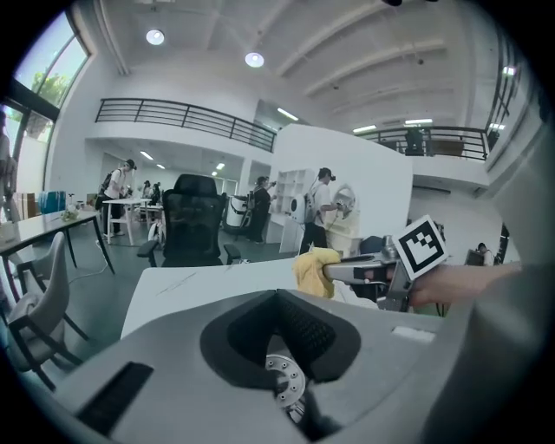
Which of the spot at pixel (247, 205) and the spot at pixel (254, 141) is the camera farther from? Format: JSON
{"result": "spot at pixel (254, 141)"}
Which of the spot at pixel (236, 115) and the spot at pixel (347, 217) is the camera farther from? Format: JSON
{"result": "spot at pixel (236, 115)"}
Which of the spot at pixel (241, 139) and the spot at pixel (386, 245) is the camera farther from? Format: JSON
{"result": "spot at pixel (241, 139)"}
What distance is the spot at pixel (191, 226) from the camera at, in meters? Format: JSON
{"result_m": 0.98}
